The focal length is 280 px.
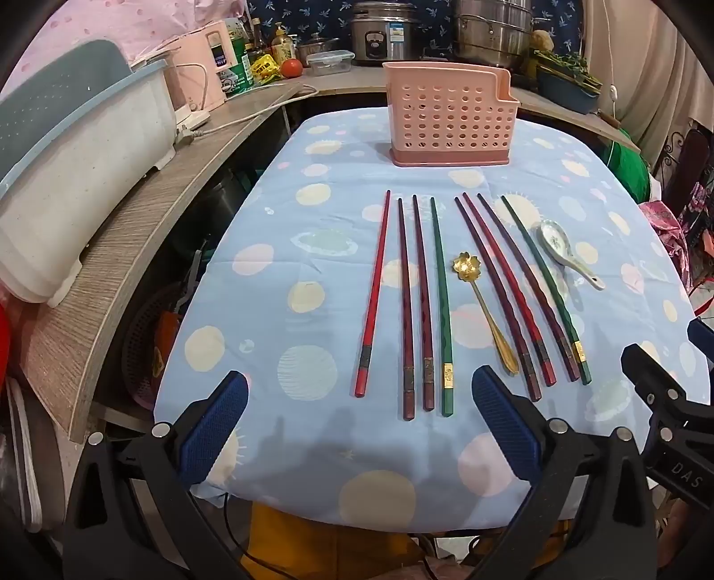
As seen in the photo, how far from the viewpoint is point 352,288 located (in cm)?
24.7

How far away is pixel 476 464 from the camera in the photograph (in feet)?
0.496

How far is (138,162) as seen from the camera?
273mm

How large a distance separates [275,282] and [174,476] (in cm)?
22.5

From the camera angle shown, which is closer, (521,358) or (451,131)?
(521,358)

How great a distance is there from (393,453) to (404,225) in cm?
22.1

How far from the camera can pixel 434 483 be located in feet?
0.487

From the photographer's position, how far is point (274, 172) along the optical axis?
1.265ft

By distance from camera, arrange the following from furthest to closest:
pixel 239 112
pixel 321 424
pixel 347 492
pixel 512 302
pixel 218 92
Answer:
pixel 218 92 → pixel 239 112 → pixel 512 302 → pixel 321 424 → pixel 347 492

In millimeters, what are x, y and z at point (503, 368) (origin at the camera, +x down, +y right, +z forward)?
(63, 115, 189)

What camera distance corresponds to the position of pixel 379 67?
699 mm

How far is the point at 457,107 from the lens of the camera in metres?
0.279

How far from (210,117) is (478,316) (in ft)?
2.170

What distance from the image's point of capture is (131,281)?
0.205 metres

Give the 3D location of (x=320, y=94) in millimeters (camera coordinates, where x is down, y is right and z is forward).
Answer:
(-492, -94, 563)

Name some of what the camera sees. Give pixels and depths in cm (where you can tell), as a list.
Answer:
- pink perforated utensil holder (451, 118): 29.5 cm
- white ceramic spoon (565, 252): 24.1 cm
- tomato (292, 68): 67.8 cm
- white dish rack (76, 152)
- gold flower spoon (484, 308): 22.1 cm
- wooden counter (147, 250): 22.4 cm

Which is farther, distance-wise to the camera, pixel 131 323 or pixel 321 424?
pixel 131 323

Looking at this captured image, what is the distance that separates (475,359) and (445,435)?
0.211 feet
